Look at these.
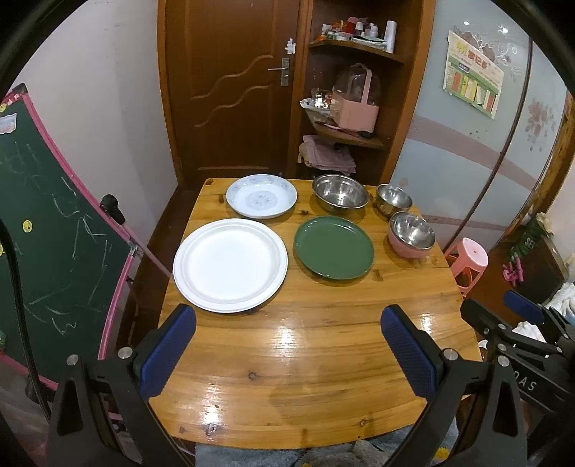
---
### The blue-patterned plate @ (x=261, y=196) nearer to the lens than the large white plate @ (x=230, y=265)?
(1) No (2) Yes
1

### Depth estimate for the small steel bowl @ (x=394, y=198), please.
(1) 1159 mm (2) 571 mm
2

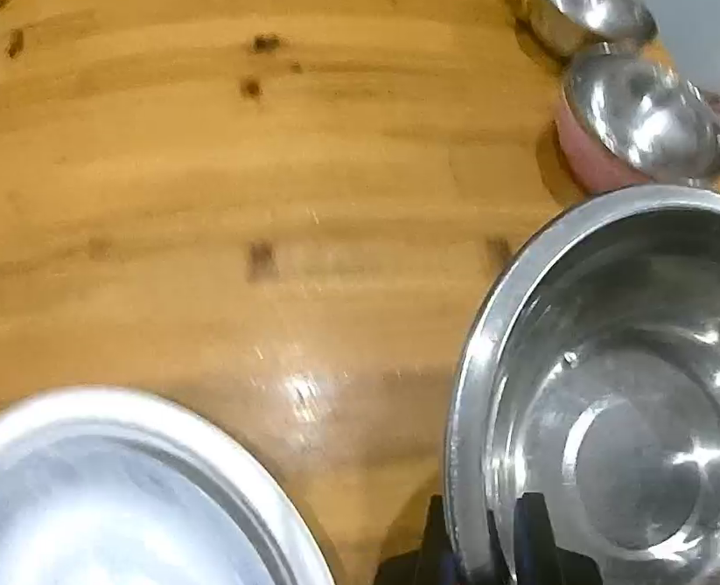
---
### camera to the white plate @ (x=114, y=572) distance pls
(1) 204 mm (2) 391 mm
1

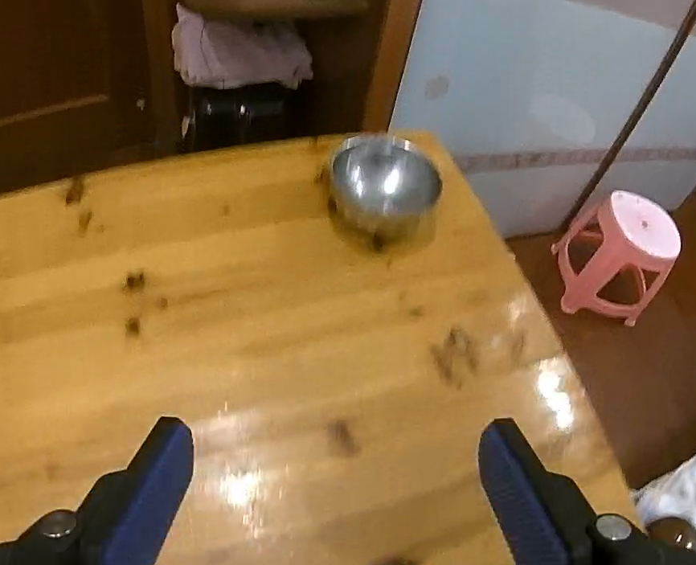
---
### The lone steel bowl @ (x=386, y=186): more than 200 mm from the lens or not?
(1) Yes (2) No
1

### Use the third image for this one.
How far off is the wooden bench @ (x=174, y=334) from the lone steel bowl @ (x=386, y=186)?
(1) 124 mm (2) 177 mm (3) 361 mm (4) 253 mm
4

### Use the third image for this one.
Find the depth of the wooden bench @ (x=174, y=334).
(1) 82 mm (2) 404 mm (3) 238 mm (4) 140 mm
2

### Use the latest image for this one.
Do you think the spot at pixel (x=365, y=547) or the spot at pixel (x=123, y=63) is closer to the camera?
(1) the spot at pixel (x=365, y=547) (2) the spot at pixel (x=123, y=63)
1

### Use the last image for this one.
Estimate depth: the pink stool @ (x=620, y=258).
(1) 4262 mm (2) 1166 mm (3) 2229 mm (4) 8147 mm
2

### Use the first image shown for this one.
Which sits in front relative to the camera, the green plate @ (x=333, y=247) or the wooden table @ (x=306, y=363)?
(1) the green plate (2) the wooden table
2

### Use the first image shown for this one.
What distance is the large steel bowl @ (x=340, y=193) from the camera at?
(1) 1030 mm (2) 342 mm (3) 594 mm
3

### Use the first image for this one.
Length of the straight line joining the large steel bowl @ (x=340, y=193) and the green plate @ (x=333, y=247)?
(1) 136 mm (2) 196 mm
2

